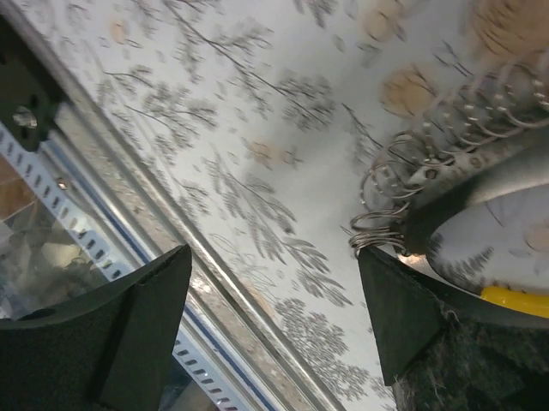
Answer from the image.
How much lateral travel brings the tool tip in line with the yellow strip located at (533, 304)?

right 10.2 cm

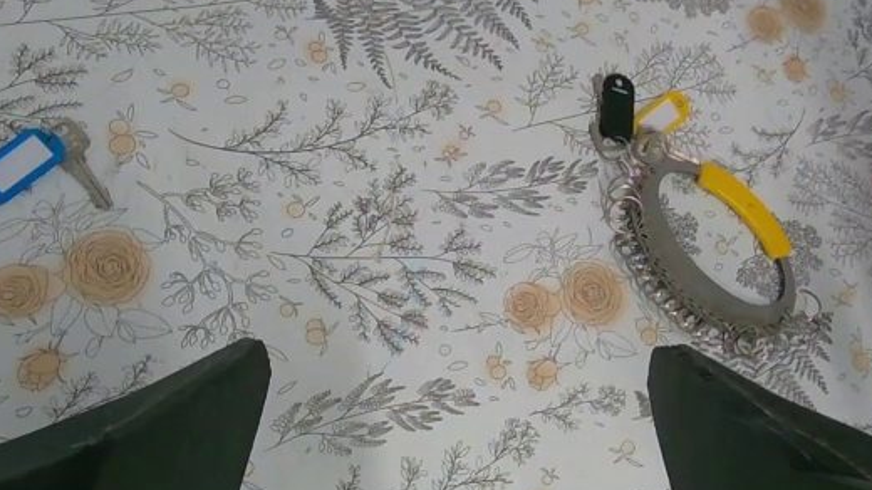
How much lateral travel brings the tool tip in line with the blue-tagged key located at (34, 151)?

left 21.4 cm

